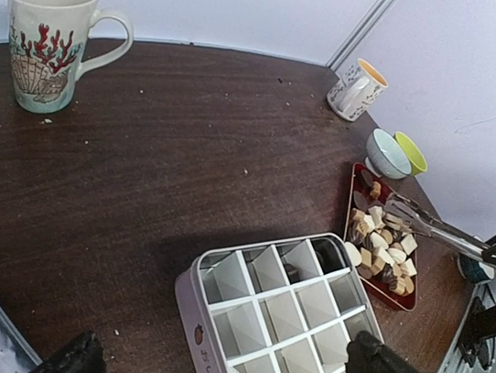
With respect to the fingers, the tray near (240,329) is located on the right.
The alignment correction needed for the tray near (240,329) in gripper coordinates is 0.01 m to the right and 0.13 m down.
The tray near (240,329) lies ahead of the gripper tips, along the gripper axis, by 0.12 m.
